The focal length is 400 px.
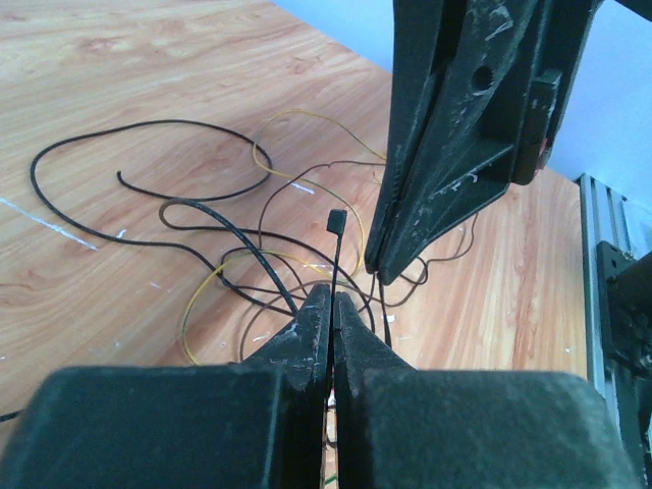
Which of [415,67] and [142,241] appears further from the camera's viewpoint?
[142,241]

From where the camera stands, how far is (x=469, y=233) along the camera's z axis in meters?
0.411

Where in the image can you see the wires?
[254, 251]

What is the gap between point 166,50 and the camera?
43.8cm

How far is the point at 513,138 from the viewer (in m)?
0.166

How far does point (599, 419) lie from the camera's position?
0.032m

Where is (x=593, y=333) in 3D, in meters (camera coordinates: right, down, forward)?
(0.248, 0.081, 0.374)

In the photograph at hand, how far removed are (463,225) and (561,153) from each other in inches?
14.83

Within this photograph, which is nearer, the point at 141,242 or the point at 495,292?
the point at 141,242

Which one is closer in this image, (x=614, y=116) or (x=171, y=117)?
(x=171, y=117)

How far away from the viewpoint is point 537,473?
0.029 meters

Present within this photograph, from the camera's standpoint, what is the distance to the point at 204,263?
0.271 meters

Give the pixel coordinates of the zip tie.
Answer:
(336,221)

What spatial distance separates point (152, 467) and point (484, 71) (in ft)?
0.483

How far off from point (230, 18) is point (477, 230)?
44.7 centimetres

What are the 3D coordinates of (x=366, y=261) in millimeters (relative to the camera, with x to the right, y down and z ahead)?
(14, 5, 160)

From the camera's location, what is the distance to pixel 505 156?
0.570 feet

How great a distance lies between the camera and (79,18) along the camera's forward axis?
1.371 feet

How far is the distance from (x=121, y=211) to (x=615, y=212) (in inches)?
26.38
